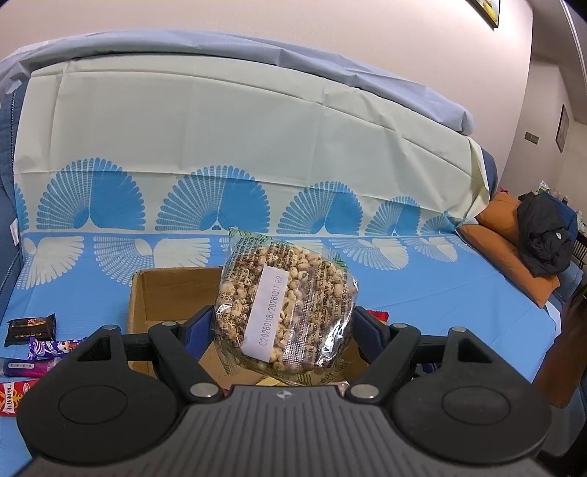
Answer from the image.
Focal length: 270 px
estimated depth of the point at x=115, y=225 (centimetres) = 51.5
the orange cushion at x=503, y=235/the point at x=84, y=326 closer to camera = point at x=84, y=326
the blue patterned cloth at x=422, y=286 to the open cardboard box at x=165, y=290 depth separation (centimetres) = 31.1
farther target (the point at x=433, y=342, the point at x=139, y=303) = point at x=139, y=303
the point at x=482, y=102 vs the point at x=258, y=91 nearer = point at x=258, y=91
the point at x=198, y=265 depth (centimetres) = 55.7
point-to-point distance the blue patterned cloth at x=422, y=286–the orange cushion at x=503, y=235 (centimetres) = 67.4
